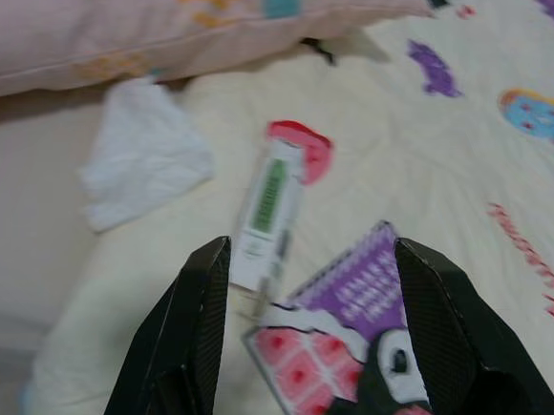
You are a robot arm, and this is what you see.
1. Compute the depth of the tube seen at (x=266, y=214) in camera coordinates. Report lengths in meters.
0.302 m
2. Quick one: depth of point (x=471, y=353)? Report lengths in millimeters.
67 mm
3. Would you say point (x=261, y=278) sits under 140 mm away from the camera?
nope
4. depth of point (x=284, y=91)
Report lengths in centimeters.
39.2 cm
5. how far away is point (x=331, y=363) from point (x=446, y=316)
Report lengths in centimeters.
24.1 cm
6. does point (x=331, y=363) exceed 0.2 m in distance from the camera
yep
